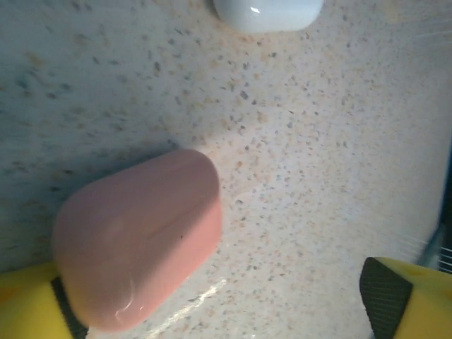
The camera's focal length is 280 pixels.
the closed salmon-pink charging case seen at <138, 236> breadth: 5.4 centimetres
